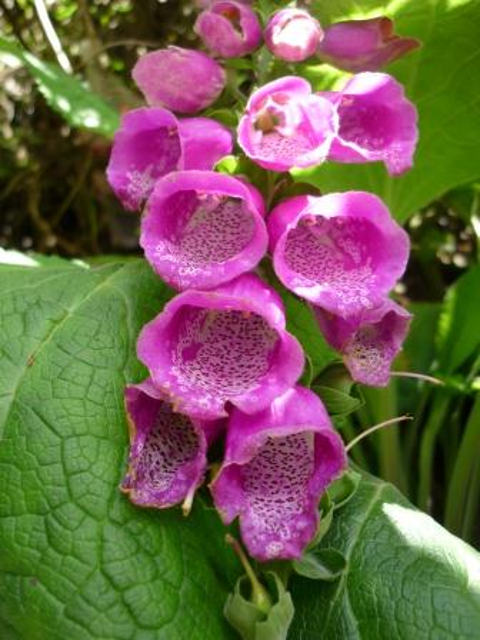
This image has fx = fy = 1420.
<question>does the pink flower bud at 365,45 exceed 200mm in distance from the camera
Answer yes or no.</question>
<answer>Yes.</answer>
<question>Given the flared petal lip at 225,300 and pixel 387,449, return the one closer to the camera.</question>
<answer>The flared petal lip at 225,300.</answer>
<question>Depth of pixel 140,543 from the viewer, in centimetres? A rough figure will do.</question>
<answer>29cm.</answer>
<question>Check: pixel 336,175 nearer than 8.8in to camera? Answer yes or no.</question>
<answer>No.</answer>
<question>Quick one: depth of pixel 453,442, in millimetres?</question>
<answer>487mm.</answer>
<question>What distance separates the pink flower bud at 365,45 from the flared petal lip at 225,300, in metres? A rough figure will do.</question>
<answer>0.08m.</answer>
